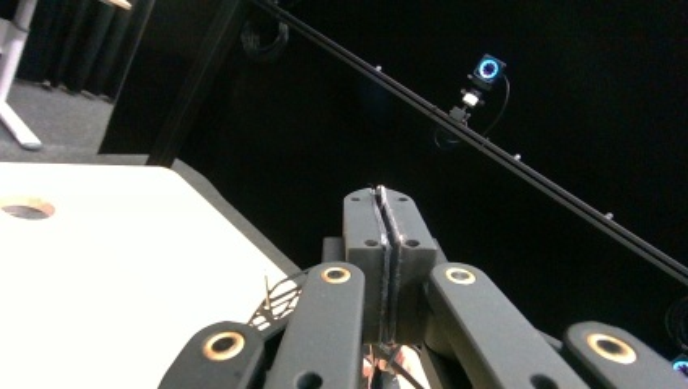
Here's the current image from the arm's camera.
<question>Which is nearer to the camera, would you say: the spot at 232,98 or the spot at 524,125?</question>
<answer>The spot at 524,125.</answer>
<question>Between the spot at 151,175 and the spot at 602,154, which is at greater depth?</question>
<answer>The spot at 602,154.</answer>
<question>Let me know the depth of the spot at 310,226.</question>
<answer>1.50 metres.</answer>
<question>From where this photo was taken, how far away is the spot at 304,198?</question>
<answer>1.50 metres.</answer>
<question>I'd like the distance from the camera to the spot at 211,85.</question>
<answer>1.58 metres.</answer>
